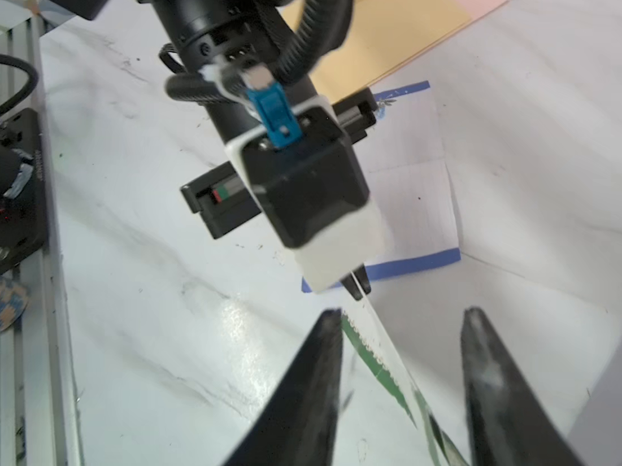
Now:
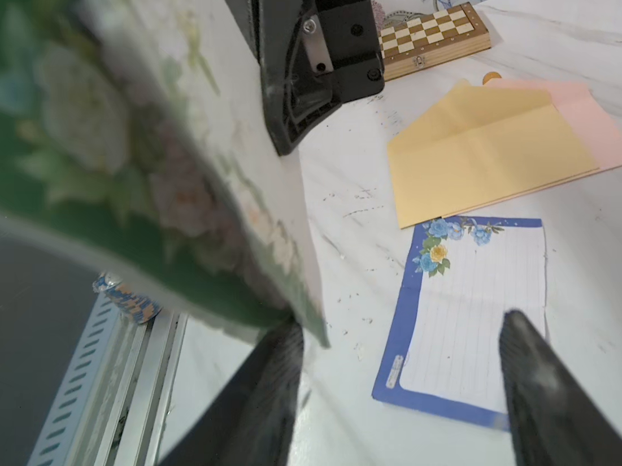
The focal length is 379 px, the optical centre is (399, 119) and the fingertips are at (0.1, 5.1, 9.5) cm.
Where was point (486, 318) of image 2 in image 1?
[395, 180]
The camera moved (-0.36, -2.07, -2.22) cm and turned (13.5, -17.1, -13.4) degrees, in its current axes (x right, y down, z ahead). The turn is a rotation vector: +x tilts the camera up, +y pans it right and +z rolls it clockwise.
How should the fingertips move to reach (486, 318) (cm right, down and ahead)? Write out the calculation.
Match in image 1: (395, 180)
Lens distortion: small, but non-square pixels can throw off triangulation
Depth: about 31.9 cm
Right of the camera: about 7.3 cm
Down from the camera: about 15.7 cm
Offset = (right, down, depth) - fingertips = (7.3, 15.7, 31.9) - (0.1, 5.1, 9.5) = (7.2, 10.6, 22.4) cm
Would closing now pinch that exact spot? no
